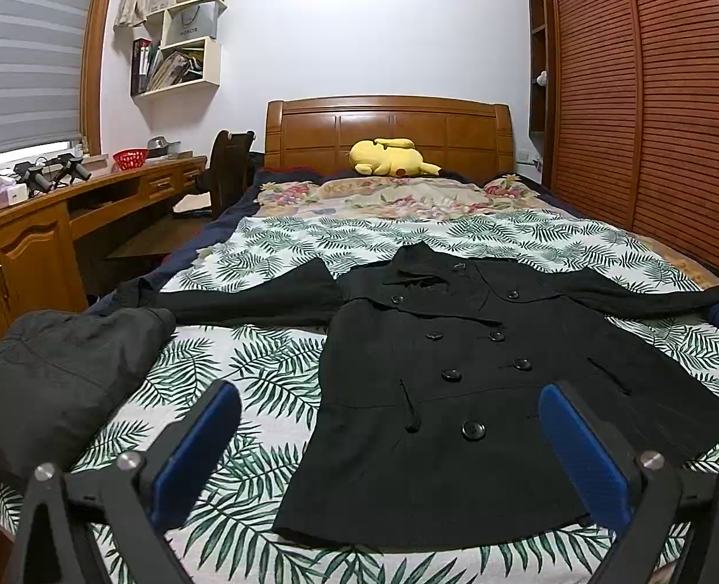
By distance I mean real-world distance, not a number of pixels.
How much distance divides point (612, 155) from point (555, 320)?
1094 mm

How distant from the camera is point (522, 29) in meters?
1.650

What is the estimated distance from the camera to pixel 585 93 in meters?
1.206

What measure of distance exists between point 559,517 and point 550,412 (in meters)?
0.198

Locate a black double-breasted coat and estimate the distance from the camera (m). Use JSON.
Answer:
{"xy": [453, 389], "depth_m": 0.387}

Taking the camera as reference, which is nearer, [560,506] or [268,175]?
[560,506]

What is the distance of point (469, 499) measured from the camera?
0.241 m

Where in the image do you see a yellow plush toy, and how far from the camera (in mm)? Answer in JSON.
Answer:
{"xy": [390, 158], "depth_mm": 1747}

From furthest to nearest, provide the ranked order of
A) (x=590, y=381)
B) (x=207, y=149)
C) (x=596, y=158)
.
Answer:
(x=207, y=149)
(x=596, y=158)
(x=590, y=381)

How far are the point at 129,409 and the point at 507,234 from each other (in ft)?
3.258

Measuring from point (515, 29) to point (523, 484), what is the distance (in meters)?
2.475

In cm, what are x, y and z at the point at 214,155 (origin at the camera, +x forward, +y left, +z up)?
(126.4, 58.9, 53.7)

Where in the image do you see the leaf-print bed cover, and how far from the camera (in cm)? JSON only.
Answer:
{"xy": [257, 377], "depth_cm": 43.0}

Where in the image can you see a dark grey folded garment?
(43, 377)

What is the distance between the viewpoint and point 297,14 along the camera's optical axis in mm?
1675

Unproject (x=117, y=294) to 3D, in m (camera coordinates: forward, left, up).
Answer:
(0.592, 0.488, -0.009)

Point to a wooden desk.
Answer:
(19, 250)

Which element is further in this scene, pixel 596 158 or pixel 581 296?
pixel 596 158

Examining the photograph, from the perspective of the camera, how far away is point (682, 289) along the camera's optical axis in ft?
1.770

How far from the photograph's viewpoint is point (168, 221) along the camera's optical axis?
62.37 inches

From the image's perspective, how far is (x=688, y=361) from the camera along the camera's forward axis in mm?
373

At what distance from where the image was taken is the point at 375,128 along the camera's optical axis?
6.222ft
